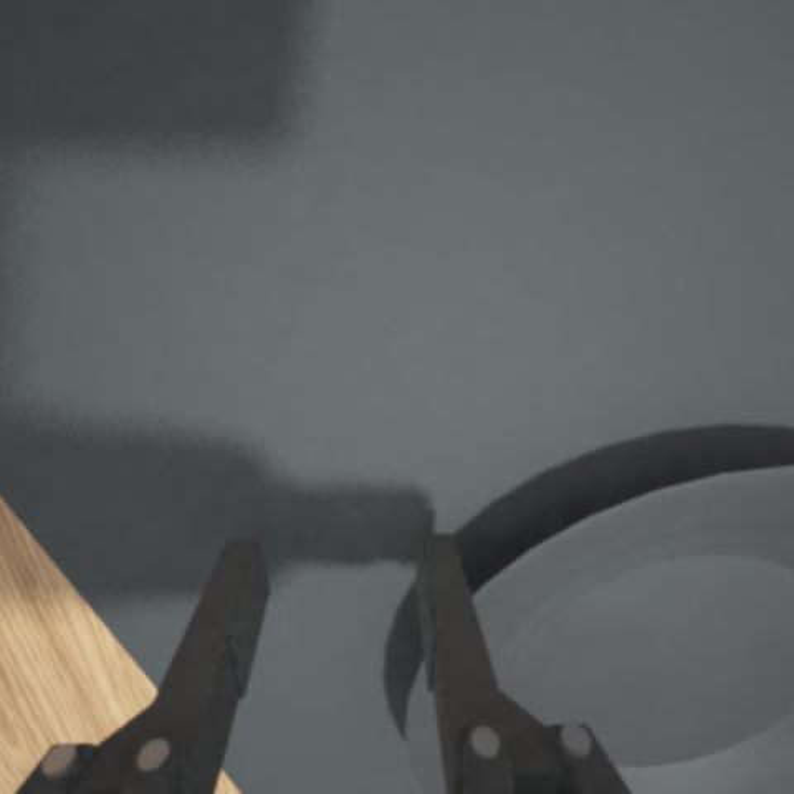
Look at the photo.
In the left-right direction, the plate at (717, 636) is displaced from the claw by twelve centimetres right.
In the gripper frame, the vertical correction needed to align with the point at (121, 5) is thirteen centimetres up.
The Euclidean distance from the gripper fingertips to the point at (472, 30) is thirteen centimetres.
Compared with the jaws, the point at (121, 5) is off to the left.
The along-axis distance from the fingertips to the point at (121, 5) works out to one centimetre.
